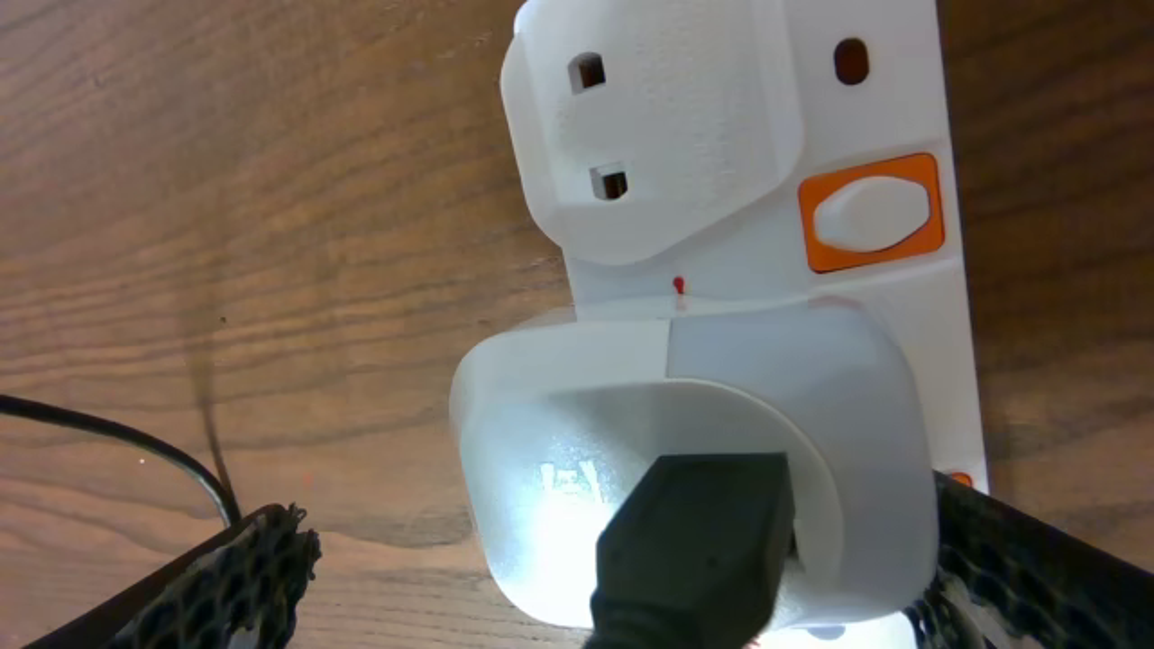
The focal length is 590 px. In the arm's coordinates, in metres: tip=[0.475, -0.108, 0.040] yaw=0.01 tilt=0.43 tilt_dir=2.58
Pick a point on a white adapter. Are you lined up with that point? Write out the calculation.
White adapter: pixel (731, 125)
Spot straight below the gripper: (570, 536)
Error right in the image ≈ 0.020 m
Error up in the image ≈ 0.065 m
Image right, in the arm's axes = (cos(yaw), sin(yaw)) = (cos(0.01), sin(0.01)) = (1.000, 0.010)
Image up, in the arm's axes = (-sin(yaw), cos(yaw)) = (-0.010, 1.000)
Move = error right × image right + error up × image up = 0.020 × (1.000, 0.010) + 0.065 × (-0.010, 1.000) = (0.019, 0.065) m
New position = tip + move = (0.475, -0.108) + (0.019, 0.065) = (0.494, -0.043) m
Length of the move = √(0.019² + 0.065²) = 0.068 m
Lined up (within 0.02 m)? 0.068 ≥ 0.02, so no
